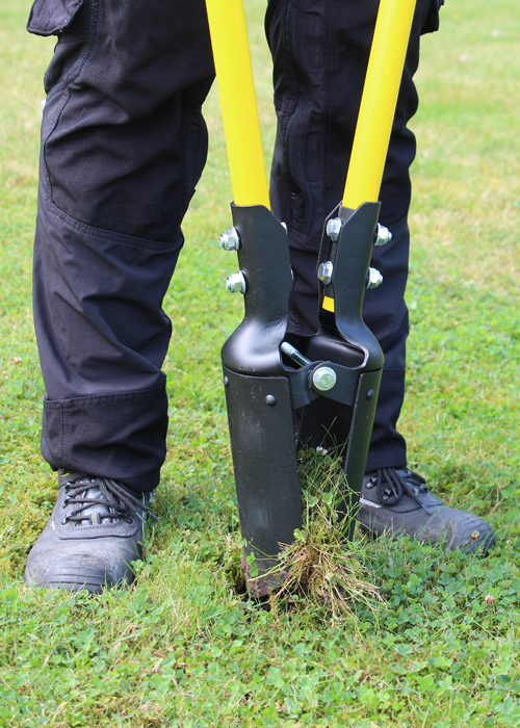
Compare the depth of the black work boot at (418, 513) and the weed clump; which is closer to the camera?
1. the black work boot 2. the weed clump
2
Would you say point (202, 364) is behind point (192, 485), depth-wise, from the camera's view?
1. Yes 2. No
1
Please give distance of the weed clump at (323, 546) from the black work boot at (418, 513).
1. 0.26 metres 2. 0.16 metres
1
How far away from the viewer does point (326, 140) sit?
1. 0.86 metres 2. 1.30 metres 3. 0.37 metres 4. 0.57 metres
2
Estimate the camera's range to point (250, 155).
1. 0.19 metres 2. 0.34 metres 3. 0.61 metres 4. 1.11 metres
4
